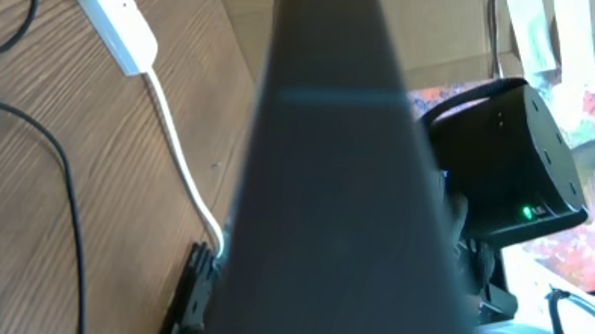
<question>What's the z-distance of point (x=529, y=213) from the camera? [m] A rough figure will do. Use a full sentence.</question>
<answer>The distance between the lens and point (x=529, y=213) is 0.21m.</answer>
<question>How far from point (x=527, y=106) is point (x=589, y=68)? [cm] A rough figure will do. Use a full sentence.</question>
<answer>distance from point (x=589, y=68) to point (x=527, y=106) is roughly 79cm</answer>
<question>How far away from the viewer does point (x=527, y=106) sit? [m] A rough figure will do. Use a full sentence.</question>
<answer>Seen from the camera, point (x=527, y=106) lies at a depth of 0.20m.</answer>
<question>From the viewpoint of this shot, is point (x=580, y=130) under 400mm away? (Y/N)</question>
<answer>N</answer>
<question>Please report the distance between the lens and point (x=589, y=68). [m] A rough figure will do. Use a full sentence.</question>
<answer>Measured from the camera, point (x=589, y=68) is 0.86m away.</answer>
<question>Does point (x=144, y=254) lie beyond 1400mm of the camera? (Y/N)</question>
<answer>N</answer>
